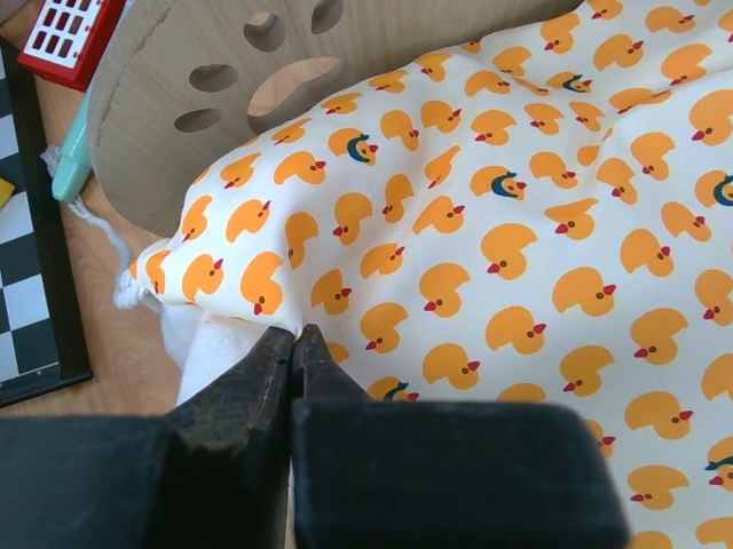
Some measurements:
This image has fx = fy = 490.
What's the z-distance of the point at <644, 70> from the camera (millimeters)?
The point at <644, 70> sits about 205 mm away.
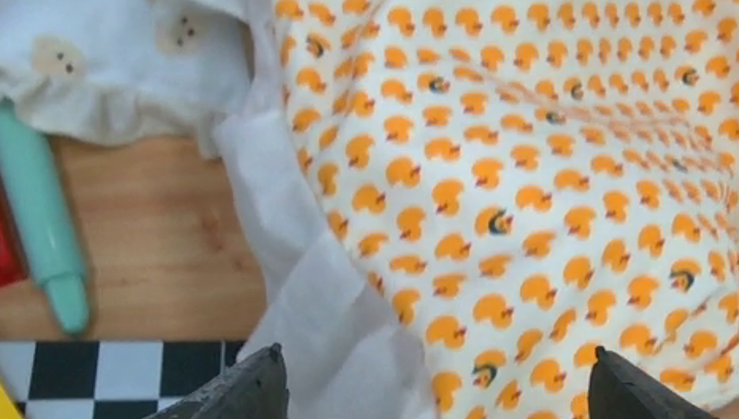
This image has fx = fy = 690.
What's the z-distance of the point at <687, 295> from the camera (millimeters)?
The point at <687, 295> sits about 300 mm away.
